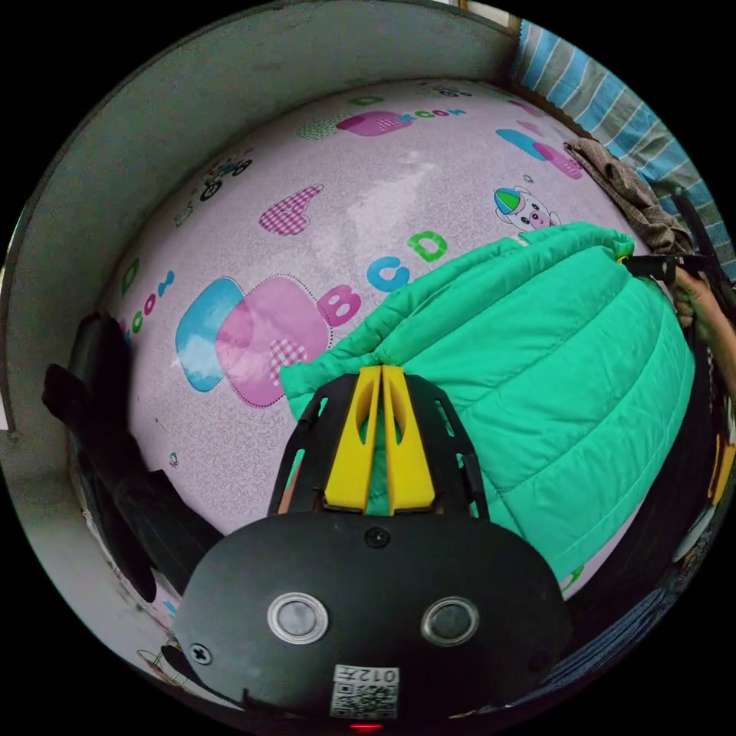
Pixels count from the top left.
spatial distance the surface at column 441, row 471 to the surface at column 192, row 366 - 261 mm
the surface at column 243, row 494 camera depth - 177 mm
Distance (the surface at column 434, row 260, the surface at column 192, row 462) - 337 mm
